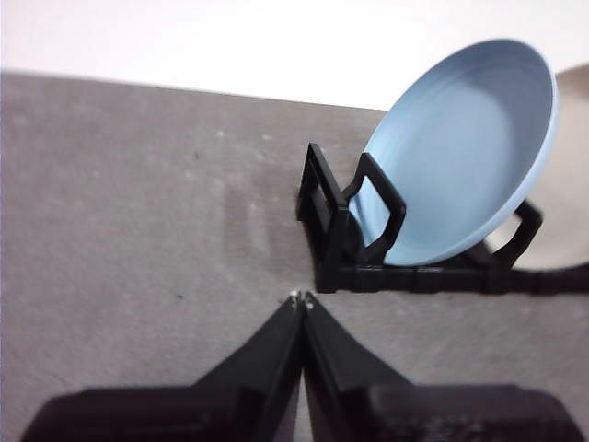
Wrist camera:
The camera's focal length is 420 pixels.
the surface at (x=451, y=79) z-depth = 39 cm.
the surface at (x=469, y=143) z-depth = 35 cm.
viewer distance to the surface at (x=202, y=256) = 34 cm.
